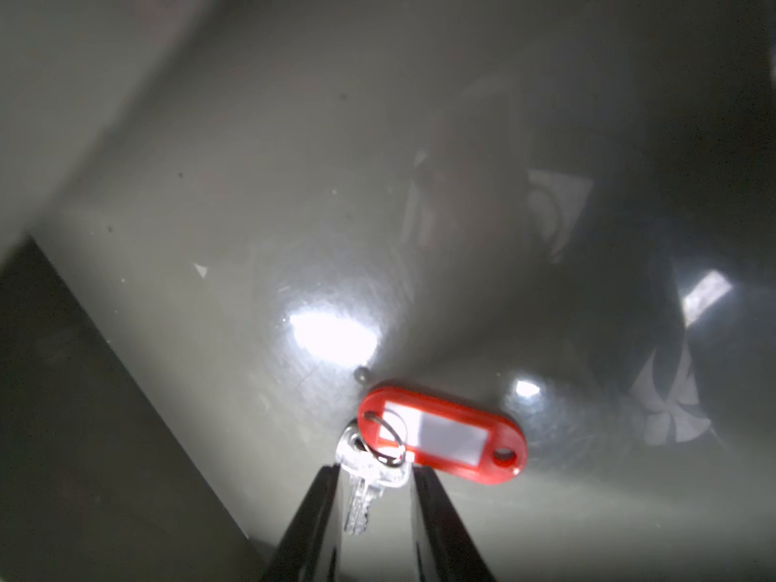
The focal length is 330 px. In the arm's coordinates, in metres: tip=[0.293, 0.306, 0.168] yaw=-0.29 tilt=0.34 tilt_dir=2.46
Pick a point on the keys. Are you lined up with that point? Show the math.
Keys: pixel (437, 443)
Where the gripper would land: (391, 462)
Error right in the picture ≈ 0.014 m
Error up in the picture ≈ 0.009 m
Picture right, in the arm's axes = (cos(yaw), sin(yaw)) = (cos(-0.29), sin(-0.29)) = (0.958, -0.286)
Picture up, in the arm's axes = (-sin(yaw), cos(yaw)) = (0.286, 0.958)
Move = error right · picture right + error up · picture up = 0.014 · (0.958, -0.286) + 0.009 · (0.286, 0.958) = (0.016, 0.005) m
New position = tip + move = (0.293, 0.306) + (0.016, 0.005) = (0.309, 0.311) m
Length of the move = √(0.016² + 0.005²) = 0.017 m
Lined up (within 0.02 m)? 0.017 < 0.02, so yes
